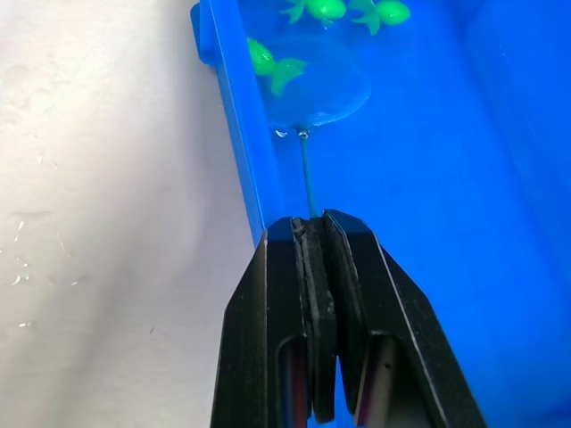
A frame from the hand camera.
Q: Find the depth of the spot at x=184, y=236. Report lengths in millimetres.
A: about 184 millimetres
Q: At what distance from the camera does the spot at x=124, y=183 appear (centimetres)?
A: about 18.7 centimetres
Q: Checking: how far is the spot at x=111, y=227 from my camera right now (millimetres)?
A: about 179 millimetres
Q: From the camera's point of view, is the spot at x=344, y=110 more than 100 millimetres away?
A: yep
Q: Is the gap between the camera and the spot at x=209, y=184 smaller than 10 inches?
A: yep
